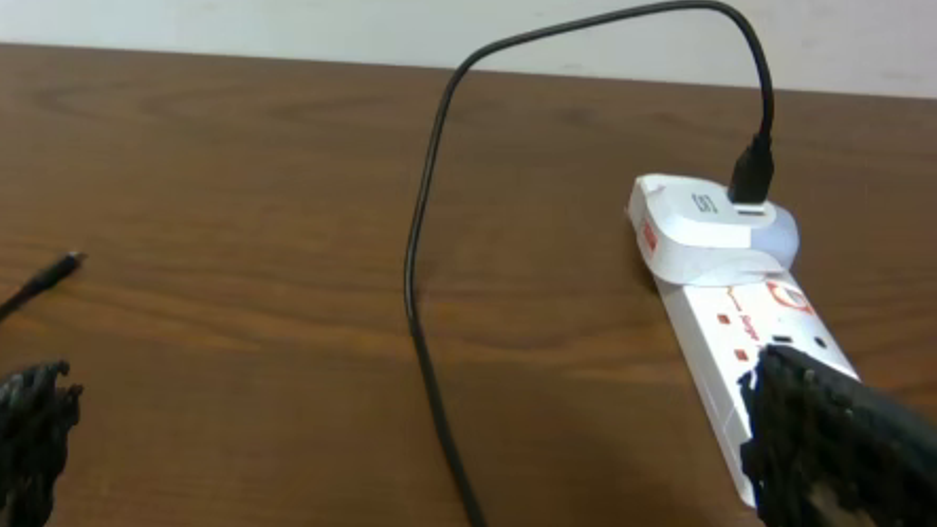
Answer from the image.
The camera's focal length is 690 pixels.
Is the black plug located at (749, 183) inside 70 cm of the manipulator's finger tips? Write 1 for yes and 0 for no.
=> 1
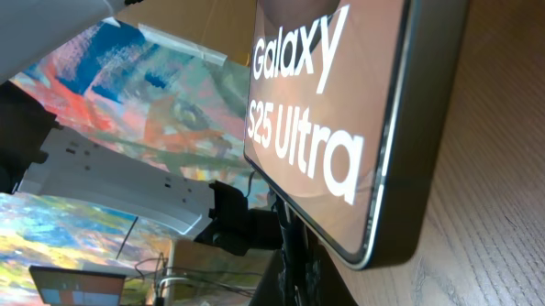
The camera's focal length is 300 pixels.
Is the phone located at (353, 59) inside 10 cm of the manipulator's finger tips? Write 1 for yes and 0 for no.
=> 1
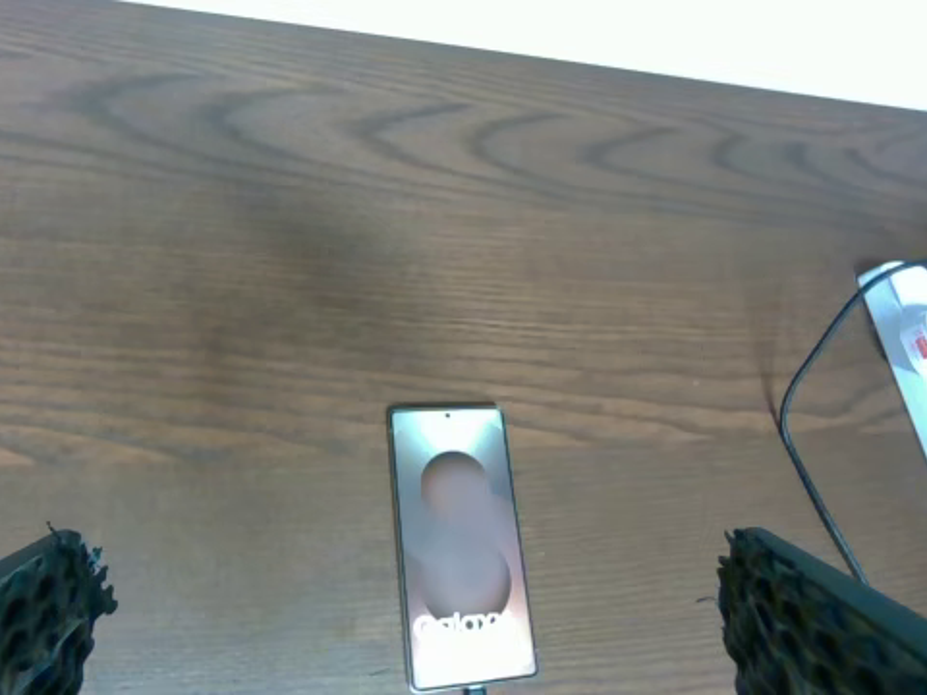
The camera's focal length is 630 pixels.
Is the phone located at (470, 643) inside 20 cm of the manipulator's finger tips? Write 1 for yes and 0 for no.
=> 0
